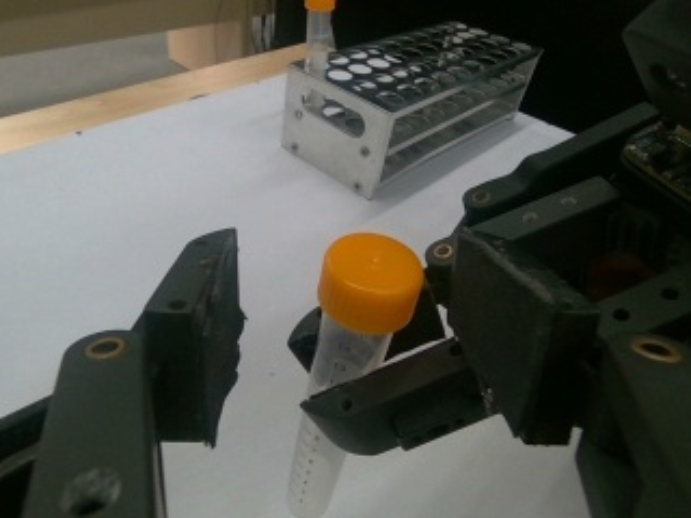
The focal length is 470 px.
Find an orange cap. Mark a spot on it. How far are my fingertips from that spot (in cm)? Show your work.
Where the fingertips would meet: at (339, 267), depth ≈ 11.2 cm
Orange cap: at (372, 277), depth ≈ 9.5 cm
Ahead = object depth - fingertip depth = 9.5 - 11.2 = -1.7 cm
Right of the fingertips ≈ 0.5 cm
Down from the fingertips ≈ 0.2 cm
Distance = √(ahead² + right² + down²) = √((-1.7)² + 0.5² + 0.2²) = 1.8 cm
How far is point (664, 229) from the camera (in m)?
0.108
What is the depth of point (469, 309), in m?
0.085
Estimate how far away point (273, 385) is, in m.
0.238
